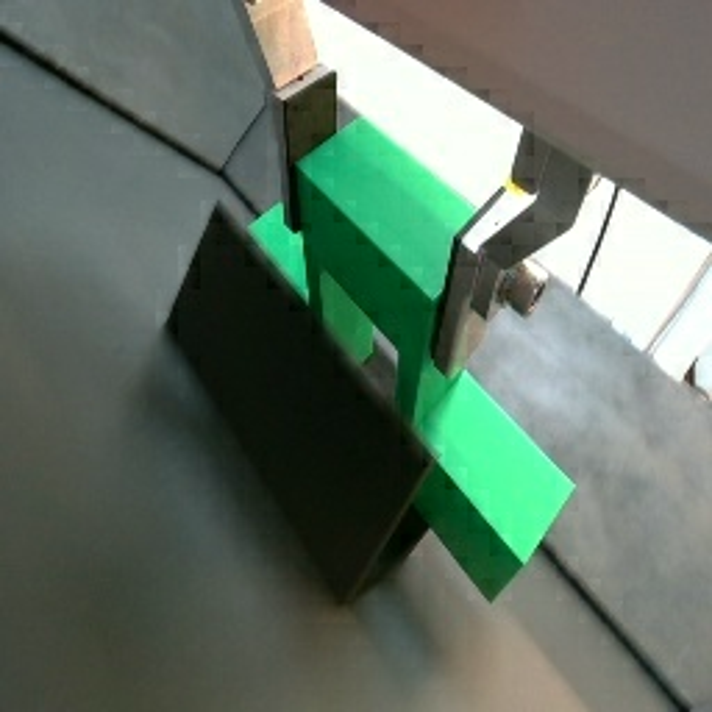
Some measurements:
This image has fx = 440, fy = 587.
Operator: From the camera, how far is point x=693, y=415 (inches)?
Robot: 14.8
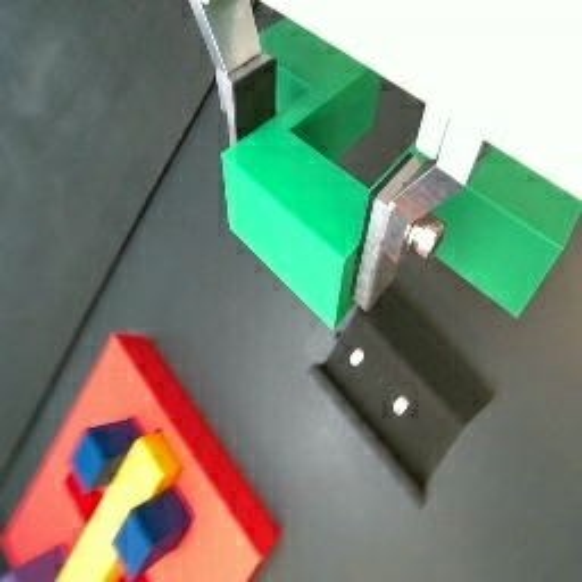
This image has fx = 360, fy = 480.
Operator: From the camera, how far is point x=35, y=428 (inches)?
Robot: 19.0
